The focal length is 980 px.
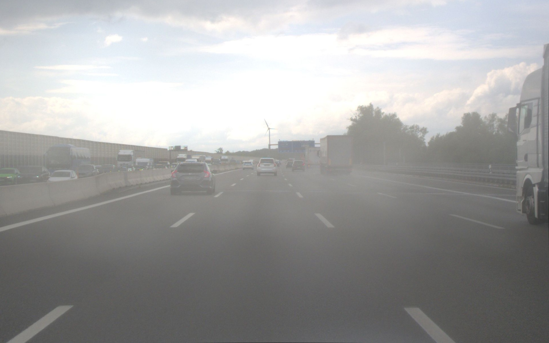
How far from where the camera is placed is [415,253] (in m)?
16.3

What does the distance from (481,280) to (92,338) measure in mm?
5982

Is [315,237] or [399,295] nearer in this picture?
[399,295]

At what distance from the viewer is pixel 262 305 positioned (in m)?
10.7

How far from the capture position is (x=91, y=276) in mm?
13263

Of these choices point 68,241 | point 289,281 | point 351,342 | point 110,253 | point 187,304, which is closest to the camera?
point 351,342

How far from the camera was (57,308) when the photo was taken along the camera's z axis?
10308 millimetres

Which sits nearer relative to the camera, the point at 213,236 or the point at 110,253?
the point at 110,253

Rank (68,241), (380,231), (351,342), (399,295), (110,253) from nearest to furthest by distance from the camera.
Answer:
(351,342)
(399,295)
(110,253)
(68,241)
(380,231)

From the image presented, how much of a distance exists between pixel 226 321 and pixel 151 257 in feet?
20.8

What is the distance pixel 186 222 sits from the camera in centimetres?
2390

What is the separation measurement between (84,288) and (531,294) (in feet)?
17.6

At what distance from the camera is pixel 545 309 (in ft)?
33.7

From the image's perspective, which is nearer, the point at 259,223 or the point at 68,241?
the point at 68,241

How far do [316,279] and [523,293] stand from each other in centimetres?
275

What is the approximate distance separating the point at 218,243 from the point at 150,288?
6.18 m

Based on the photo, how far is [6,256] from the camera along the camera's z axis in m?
15.6

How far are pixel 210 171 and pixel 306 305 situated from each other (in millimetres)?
29627

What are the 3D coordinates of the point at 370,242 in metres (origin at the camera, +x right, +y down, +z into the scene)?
(1.84, 1.38, 18.36)

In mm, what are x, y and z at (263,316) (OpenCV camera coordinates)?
(-92, 1460, 9708)

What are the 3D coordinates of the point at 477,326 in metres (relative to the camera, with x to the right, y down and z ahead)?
(1.93, 1.49, 9.24)

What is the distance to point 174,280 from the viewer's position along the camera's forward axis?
12639 millimetres

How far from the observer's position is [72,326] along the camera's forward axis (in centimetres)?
923
